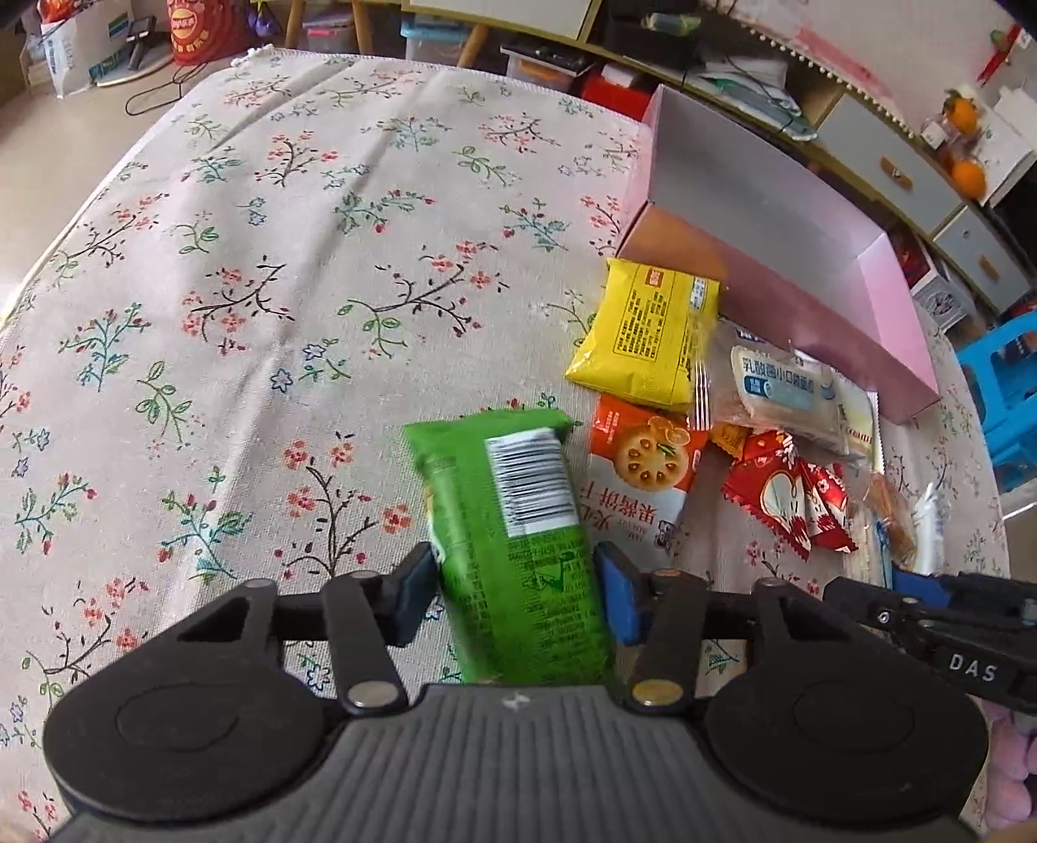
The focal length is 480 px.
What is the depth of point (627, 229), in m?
0.232
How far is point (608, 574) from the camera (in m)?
0.126
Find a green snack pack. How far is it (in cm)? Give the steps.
Location: (512, 545)
Opposite edges: (439, 565), (589, 538)
Size in the image = sqrt((589 - 439)**2 + (565 - 538)**2) = 152 px
Physical size ~ 4.3 cm
Distance = focal length * physical size / size in the image = 480 * 4.3 / 152 = 13.6 cm
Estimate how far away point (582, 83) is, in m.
0.850
